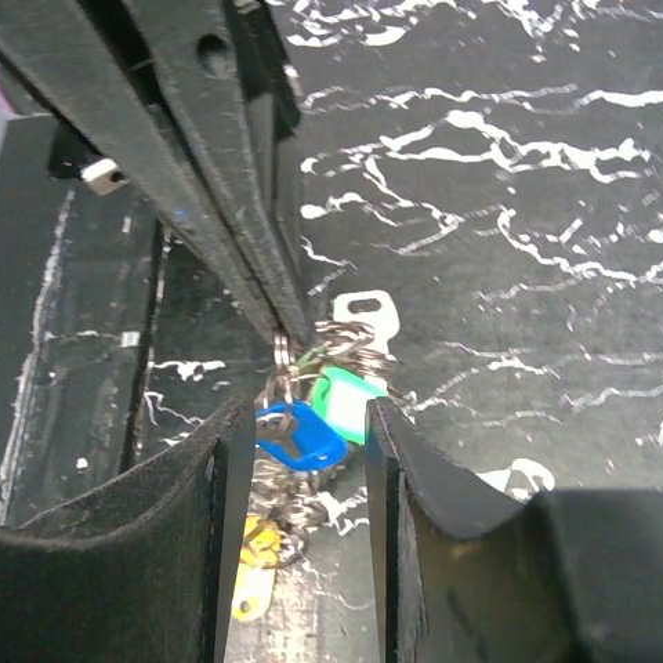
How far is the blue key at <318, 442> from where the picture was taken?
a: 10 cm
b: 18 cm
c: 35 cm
b: 18 cm
